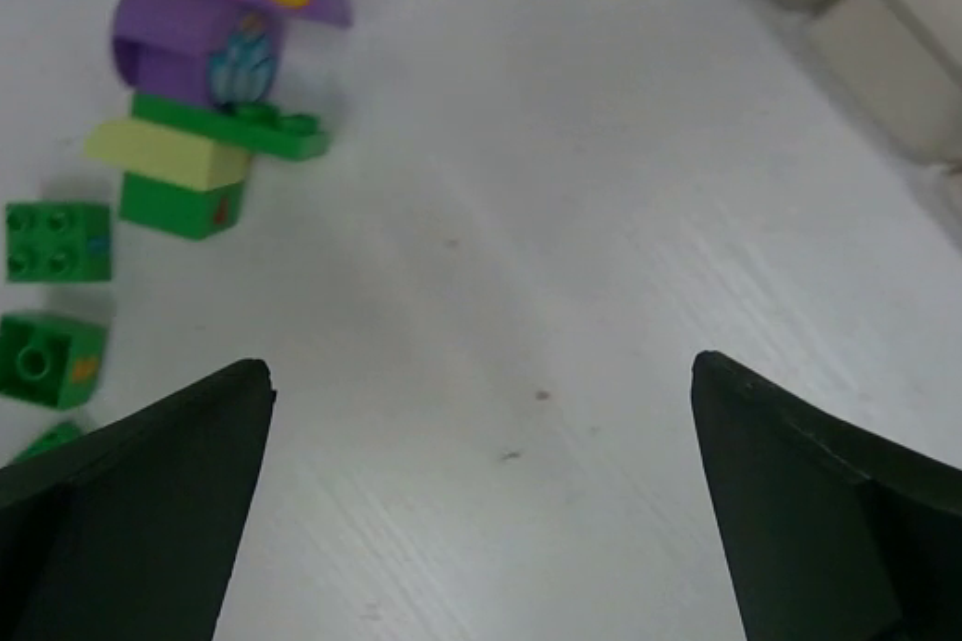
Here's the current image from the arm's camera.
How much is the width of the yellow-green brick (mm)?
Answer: 18 millimetres
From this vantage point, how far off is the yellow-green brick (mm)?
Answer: 255 millimetres
